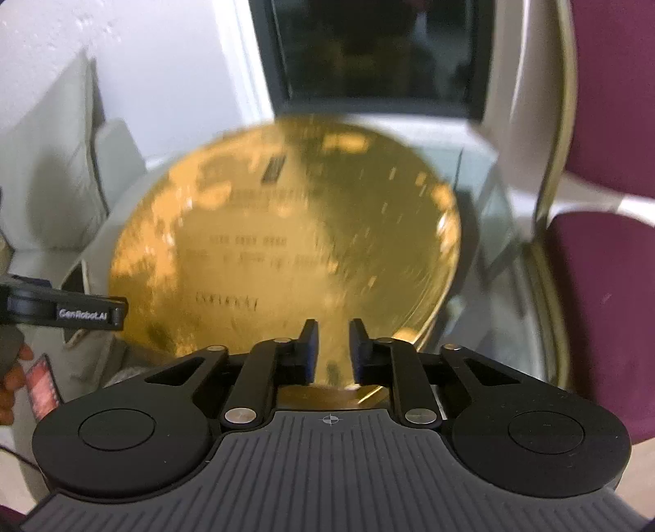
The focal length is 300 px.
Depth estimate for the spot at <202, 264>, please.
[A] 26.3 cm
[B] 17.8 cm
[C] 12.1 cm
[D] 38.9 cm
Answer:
[A] 26.3 cm
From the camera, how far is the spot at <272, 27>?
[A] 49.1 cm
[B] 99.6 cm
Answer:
[A] 49.1 cm
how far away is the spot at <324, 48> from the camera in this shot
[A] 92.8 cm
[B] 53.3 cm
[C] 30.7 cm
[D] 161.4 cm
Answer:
[B] 53.3 cm
